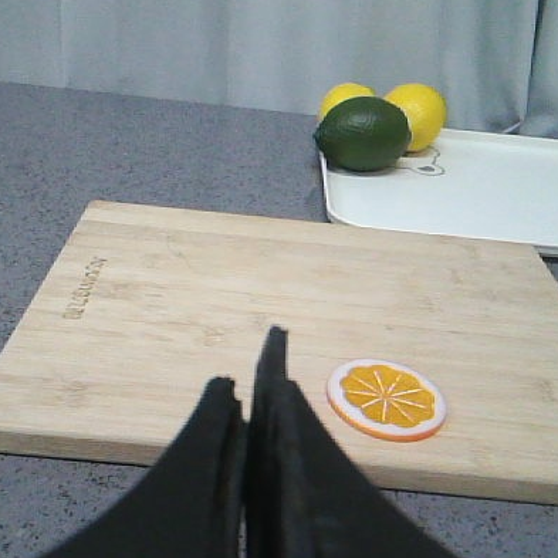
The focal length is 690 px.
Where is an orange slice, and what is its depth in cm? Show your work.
Position in the image: (379, 395)
Endpoints: (328, 380), (444, 419)
Span in pixels = √((444 - 328)² + (419 - 380)²) = 122 px
True span ≈ 5.8 cm
Distance from the camera = focal length × true span / span in pixels = 690 × 5.8 / 122 = 32.8 cm
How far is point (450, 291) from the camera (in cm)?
44.8
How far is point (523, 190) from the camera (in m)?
0.653
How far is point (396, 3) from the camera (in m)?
0.748
